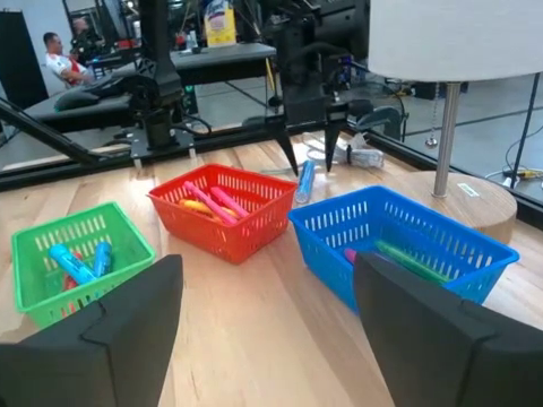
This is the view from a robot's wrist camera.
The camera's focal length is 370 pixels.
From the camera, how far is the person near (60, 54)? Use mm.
4113 millimeters.

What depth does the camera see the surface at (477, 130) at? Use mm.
3400 millimeters.

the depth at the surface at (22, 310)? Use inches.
10.1 inches.

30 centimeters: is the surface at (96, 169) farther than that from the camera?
Yep.

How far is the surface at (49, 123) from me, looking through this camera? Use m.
0.949 meters.

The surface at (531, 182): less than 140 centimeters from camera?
Nope.

